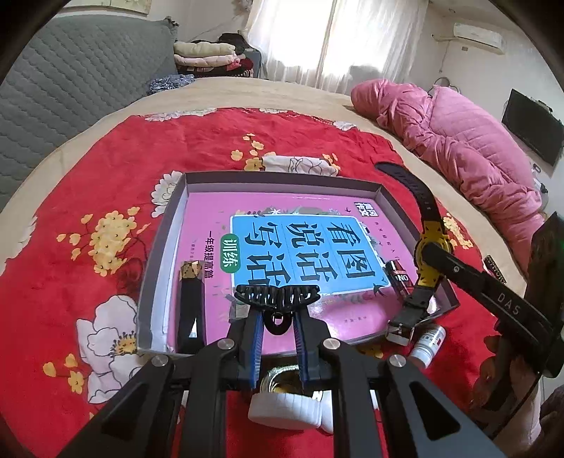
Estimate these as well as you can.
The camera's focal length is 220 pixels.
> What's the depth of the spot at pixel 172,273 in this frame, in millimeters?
186
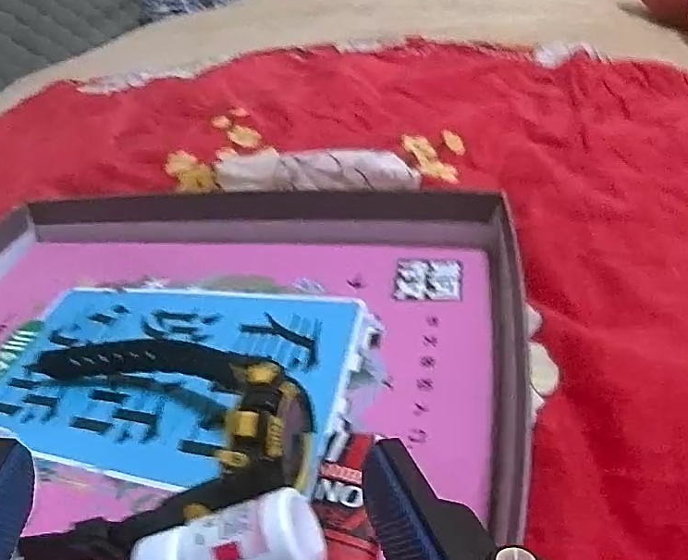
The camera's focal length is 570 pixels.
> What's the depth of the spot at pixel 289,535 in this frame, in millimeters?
125
